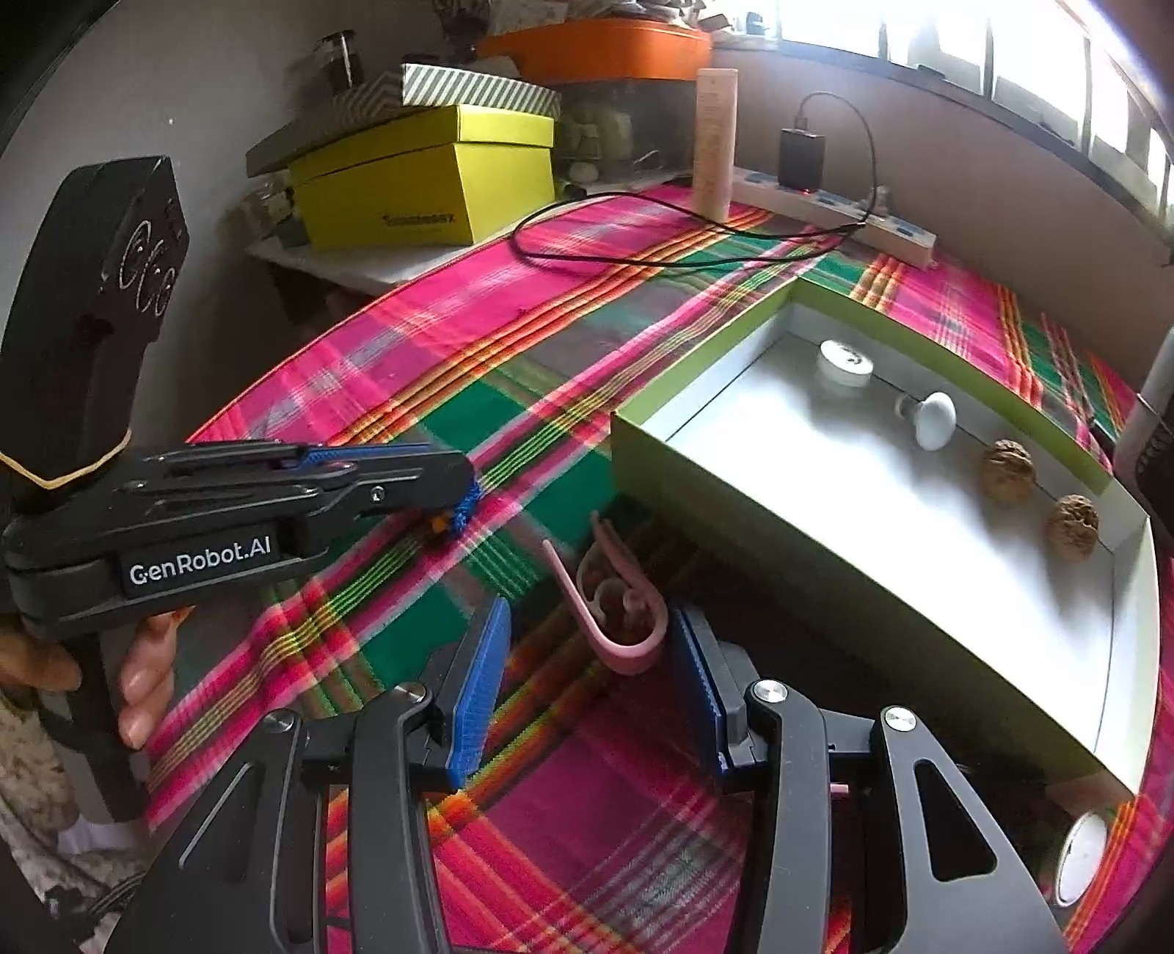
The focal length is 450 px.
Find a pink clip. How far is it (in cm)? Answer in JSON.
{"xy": [629, 591], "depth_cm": 12.6}
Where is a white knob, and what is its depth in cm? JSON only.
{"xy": [935, 419], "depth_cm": 14.5}
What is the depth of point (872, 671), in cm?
10.8
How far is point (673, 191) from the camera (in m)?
0.409
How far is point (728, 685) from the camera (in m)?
0.079
